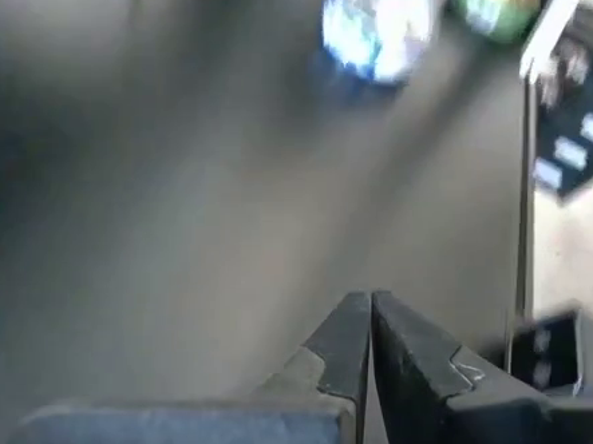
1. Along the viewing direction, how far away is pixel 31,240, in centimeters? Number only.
18.9
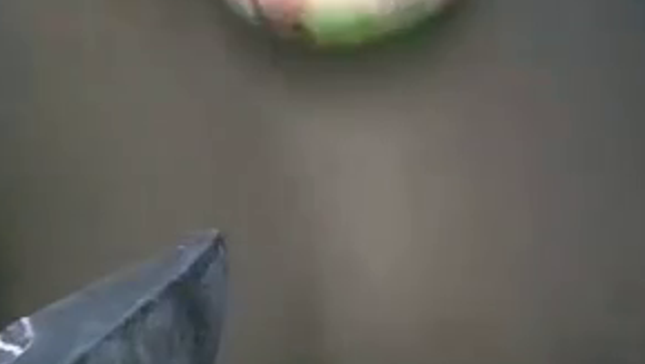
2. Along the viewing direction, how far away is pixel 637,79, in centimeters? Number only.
18.7
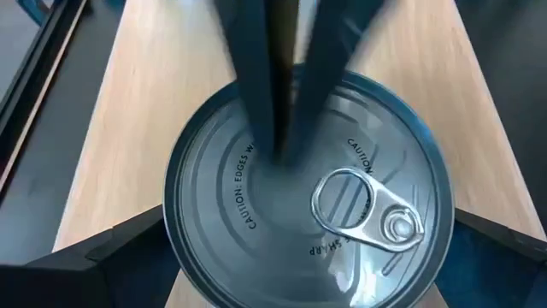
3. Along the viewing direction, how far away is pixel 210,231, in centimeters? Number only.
8.2
